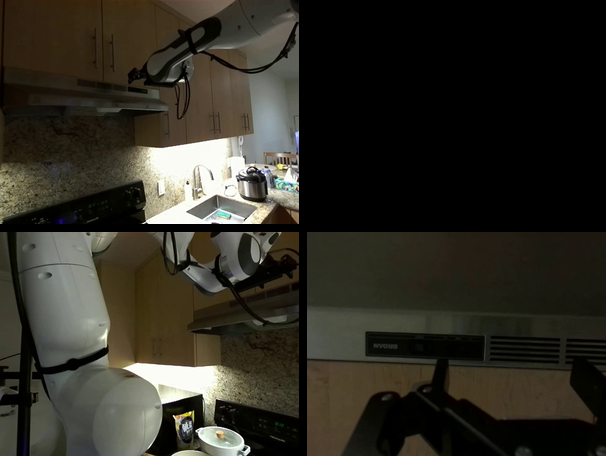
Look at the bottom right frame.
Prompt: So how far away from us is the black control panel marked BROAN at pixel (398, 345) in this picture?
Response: approximately 27.9 cm

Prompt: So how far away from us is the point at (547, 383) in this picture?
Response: approximately 26.8 cm

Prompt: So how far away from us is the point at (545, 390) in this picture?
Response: approximately 27.0 cm

